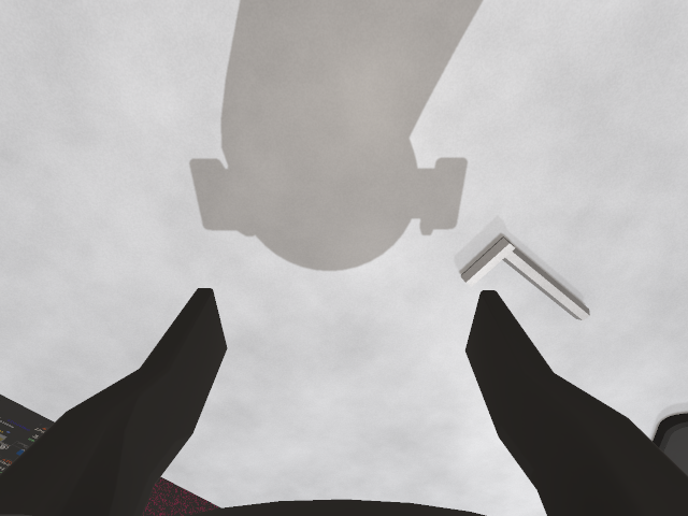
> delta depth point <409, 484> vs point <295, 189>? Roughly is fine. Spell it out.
eleven centimetres
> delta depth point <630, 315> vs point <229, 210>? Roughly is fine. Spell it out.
three centimetres
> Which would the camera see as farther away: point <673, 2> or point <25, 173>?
point <25, 173>
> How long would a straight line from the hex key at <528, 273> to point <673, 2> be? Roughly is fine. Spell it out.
eleven centimetres
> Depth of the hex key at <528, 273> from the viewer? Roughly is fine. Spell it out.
sixteen centimetres
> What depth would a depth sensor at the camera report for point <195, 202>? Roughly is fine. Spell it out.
fifteen centimetres
